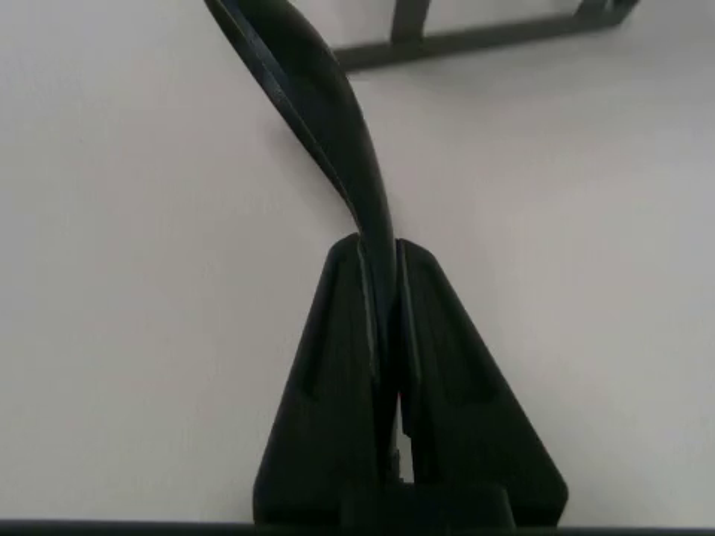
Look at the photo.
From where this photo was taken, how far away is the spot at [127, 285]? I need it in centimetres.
about 15.9 centimetres
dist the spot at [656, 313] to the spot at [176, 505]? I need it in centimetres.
about 19.2 centimetres
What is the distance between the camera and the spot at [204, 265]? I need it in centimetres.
about 16.8 centimetres
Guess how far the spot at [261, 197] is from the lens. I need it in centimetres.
about 18.1 centimetres
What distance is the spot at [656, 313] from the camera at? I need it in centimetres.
about 20.0 centimetres
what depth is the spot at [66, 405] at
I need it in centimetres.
about 14.3 centimetres
